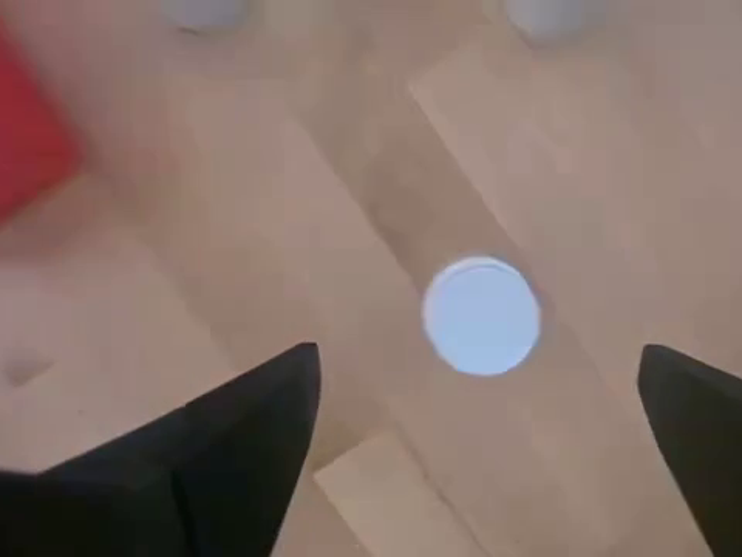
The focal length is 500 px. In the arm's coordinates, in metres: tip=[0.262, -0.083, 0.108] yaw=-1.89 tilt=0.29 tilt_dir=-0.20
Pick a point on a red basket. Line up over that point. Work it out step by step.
Red basket: pixel (8, 155)
Going straight down, the gripper lands at: (468, 322)
Gap right in the picture ≈ -0.178 m
Gap up in the picture ≈ 0.059 m
Picture right, in the arm's axes = (cos(yaw), sin(yaw)) = (cos(-1.89), sin(-1.89)) = (-0.314, -0.949)
Picture up, in the arm's axes = (-sin(yaw), cos(yaw)) = (0.949, -0.314)
Move = gap right × picture right + gap up × picture up = -0.178 × (-0.314, -0.949) + 0.059 × (0.949, -0.314) = (0.112, 0.150) m
Goal = tip + move = (0.262, -0.083) + (0.112, 0.150) = (0.374, 0.067) m
Distance to move = √(0.112² + 0.150²) = 0.187 m
Already lined up (within 0.02 m)? 0.187 ≥ 0.02, so no
